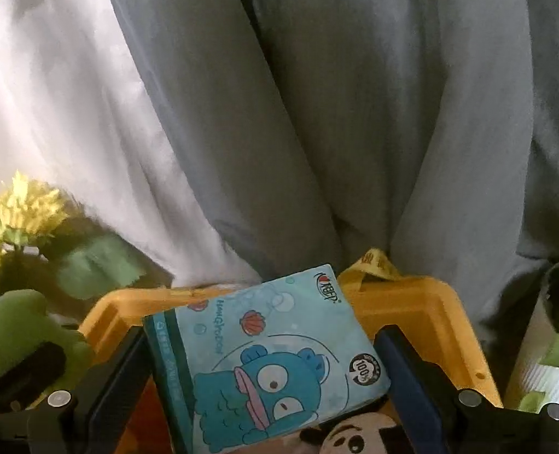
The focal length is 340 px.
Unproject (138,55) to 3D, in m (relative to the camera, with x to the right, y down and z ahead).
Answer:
(-0.135, -0.169, 0.279)

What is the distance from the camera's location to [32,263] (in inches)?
9.68

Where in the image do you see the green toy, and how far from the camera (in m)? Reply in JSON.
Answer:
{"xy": [12, 325], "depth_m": 0.119}

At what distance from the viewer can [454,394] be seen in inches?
2.83

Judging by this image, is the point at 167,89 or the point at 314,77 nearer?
the point at 314,77

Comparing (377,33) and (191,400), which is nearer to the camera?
(191,400)

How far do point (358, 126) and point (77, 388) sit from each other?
0.764 feet

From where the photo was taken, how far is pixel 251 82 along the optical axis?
0.677 ft

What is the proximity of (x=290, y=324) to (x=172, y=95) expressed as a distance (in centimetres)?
21.0

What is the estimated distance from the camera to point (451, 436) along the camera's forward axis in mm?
61

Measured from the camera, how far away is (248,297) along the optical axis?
0.363 feet

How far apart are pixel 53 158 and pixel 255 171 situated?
0.19 meters

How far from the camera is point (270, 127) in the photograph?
8.88 inches

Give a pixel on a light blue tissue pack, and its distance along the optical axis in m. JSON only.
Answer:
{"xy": [258, 385], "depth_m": 0.092}

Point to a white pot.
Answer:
[548, 374]

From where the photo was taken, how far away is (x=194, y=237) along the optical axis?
1.154 ft

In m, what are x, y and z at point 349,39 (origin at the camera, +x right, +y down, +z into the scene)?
(0.049, -0.128, 0.202)

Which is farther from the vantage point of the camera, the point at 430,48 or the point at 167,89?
the point at 167,89

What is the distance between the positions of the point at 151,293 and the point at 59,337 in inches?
4.98

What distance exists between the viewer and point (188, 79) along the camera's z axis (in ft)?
0.71
